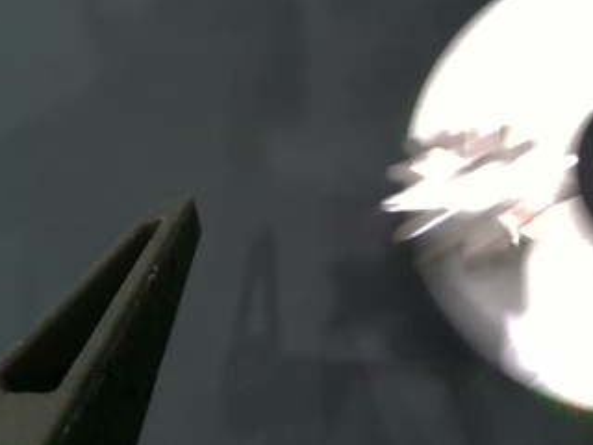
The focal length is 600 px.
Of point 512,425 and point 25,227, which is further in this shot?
point 25,227

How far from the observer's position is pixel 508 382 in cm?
17.6

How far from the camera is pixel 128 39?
0.650ft

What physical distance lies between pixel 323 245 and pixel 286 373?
4.1 cm

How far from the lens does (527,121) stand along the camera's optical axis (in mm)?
171

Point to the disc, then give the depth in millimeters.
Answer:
[536,323], 170 millimeters

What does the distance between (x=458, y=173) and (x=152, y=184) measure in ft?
0.308

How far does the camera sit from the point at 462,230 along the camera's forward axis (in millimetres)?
172

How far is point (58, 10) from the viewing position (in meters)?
0.202

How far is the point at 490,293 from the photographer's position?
0.172 metres

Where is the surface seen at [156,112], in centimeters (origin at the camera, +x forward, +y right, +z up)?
(19.6, -4.2, 3.4)

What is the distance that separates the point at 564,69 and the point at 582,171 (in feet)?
0.102

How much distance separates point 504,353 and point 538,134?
66 millimetres

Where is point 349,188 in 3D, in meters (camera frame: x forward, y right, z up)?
(0.186, 0.017, 0.011)

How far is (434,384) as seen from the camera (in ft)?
0.589

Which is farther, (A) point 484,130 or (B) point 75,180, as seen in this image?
(B) point 75,180

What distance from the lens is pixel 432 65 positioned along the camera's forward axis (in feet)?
0.603
